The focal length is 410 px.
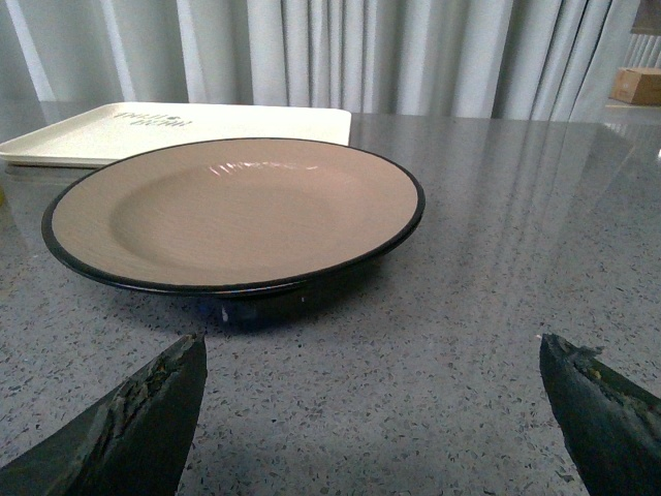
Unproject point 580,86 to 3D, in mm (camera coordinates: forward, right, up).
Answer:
(640, 393, 262)

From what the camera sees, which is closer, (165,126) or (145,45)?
(165,126)

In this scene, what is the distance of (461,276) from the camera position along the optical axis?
0.863ft

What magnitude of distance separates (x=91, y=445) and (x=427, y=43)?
68.9cm

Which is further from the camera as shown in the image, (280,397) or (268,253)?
(268,253)

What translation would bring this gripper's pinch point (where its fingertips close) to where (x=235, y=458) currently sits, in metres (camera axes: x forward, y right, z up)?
(0.053, -0.043, -0.054)

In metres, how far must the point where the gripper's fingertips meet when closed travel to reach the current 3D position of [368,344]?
0.110

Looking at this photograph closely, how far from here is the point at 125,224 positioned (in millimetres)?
244

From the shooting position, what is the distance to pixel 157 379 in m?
0.079

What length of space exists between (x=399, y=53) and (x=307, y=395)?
62.9 cm

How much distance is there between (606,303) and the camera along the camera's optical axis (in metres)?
0.241

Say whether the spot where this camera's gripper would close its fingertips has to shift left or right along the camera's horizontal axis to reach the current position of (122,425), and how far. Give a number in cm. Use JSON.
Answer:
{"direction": "left", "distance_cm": 4.2}

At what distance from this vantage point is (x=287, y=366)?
0.193m

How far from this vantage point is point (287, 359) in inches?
7.77

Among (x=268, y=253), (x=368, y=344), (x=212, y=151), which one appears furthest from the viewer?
(x=212, y=151)

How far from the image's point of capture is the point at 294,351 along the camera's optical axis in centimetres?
20.2

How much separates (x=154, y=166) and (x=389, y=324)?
0.205m

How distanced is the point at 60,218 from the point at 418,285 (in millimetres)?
204

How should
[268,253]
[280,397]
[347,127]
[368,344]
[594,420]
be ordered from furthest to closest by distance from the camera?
[347,127]
[268,253]
[368,344]
[280,397]
[594,420]

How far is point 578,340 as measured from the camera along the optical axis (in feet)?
0.697

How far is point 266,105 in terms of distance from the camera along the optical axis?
2.300ft

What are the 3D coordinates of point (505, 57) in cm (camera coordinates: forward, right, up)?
(64.8, 27.7, 31.1)

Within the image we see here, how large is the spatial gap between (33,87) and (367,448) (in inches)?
34.77

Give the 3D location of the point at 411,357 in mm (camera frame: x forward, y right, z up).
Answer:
(200, 39, -50)

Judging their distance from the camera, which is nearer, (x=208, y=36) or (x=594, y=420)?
(x=594, y=420)

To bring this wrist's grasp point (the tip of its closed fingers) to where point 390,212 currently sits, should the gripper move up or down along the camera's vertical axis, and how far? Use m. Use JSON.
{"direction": "up", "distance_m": 0.047}

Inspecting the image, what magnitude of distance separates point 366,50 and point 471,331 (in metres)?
0.550
